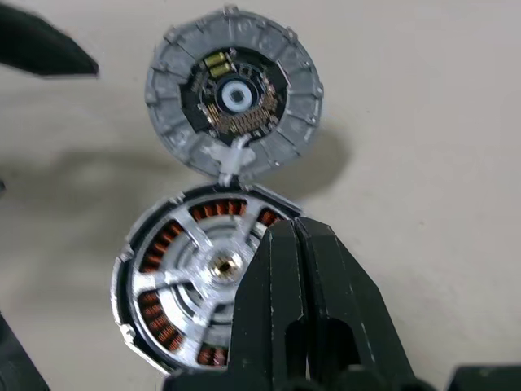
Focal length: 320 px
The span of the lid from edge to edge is 9.3 cm.
